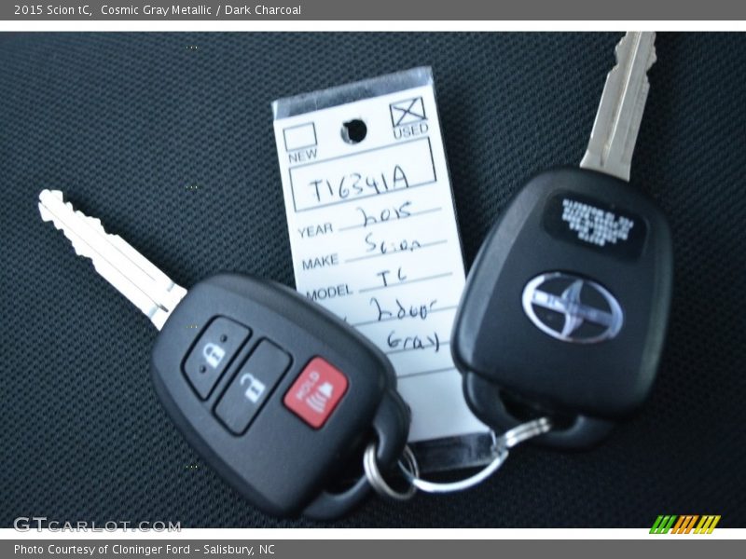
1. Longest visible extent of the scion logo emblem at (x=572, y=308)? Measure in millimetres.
approx. 22mm
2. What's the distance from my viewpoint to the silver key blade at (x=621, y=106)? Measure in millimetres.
approx. 262mm
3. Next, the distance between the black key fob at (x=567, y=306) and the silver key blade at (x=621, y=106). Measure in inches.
approx. 2.2in
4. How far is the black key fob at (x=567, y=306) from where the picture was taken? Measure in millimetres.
approx. 236mm
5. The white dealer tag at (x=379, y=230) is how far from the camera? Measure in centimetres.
approx. 26.7cm
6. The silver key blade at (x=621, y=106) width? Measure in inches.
approx. 0.4in
